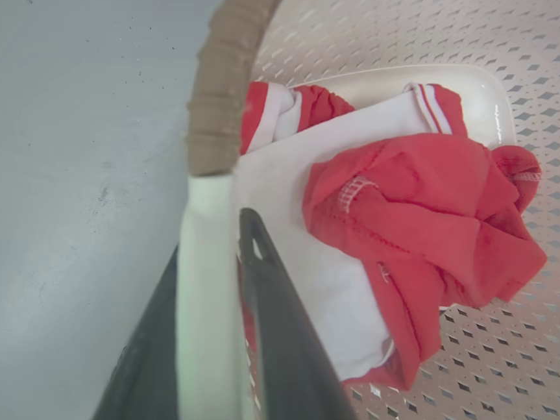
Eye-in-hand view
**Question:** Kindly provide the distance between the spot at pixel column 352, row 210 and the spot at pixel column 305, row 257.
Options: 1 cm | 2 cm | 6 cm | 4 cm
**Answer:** 4 cm

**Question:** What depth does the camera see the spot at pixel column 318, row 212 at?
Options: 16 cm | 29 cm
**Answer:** 16 cm

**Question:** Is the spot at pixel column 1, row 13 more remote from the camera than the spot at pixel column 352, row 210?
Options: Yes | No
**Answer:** Yes

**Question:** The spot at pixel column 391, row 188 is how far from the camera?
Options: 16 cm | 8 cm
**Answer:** 16 cm

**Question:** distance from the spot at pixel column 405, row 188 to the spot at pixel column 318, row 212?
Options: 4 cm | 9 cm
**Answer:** 4 cm

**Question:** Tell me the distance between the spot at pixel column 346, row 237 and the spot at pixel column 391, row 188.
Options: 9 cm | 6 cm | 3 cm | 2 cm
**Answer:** 3 cm

